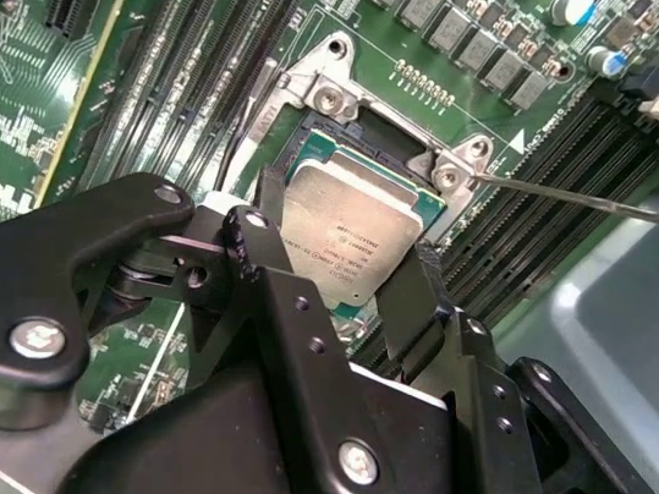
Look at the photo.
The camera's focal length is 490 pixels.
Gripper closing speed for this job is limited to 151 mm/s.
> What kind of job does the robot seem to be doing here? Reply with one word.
Assembly
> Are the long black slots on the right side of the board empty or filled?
Empty
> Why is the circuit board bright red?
It isn't red; it's green.
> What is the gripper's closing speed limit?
151 mm/s
> What's the range from the camera to the thin locking lever @ (591, 199)? Measure in centimetres. A rough figure will do. Just the number.
12
